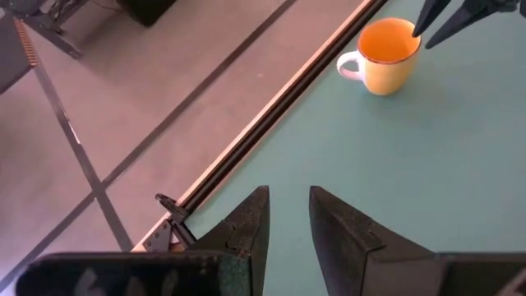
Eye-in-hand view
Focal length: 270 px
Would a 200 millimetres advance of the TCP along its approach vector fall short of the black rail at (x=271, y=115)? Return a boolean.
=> true
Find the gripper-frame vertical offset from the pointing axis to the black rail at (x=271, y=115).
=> 54 millimetres down
